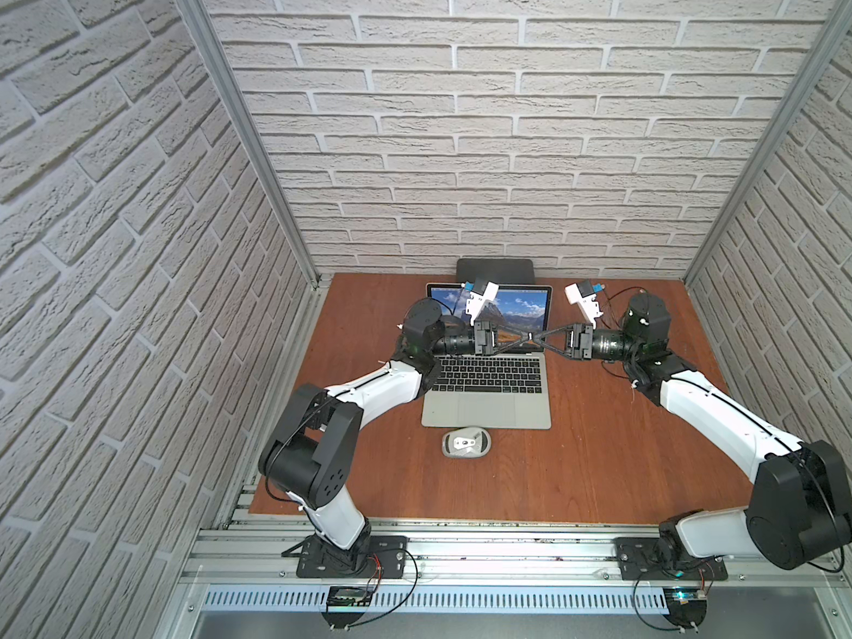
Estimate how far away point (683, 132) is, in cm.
91.5
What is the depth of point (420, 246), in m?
1.180
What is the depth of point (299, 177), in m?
1.004
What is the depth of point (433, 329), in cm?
67.0
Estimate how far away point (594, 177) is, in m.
1.005
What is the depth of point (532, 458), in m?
0.883
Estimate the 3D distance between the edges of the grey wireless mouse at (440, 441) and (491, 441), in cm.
11.3
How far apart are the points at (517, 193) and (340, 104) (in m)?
0.463
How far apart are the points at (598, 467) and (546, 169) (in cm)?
72.0
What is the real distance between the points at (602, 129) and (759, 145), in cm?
37.2
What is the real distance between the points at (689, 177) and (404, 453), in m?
0.972
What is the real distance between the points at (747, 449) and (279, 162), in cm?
110.0
